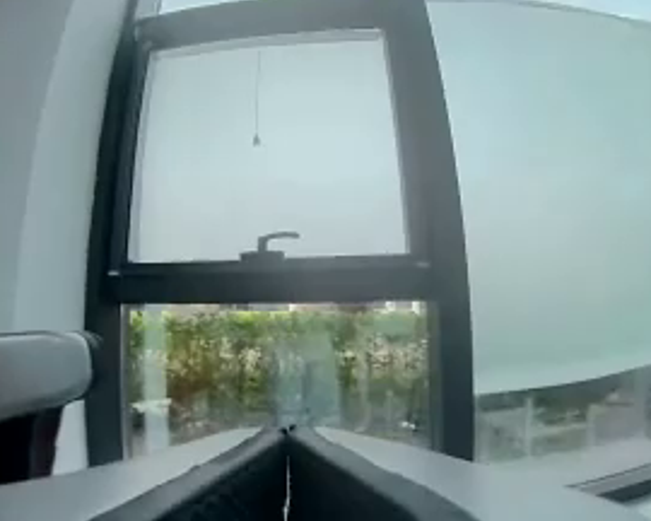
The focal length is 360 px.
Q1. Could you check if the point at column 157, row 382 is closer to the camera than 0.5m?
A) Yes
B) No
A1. B) No

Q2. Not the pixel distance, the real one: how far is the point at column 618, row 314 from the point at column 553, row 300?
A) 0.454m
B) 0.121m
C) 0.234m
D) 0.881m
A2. C) 0.234m

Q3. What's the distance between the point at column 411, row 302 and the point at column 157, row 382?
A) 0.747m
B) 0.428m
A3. A) 0.747m

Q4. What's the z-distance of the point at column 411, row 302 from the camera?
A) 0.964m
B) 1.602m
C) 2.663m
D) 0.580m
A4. A) 0.964m

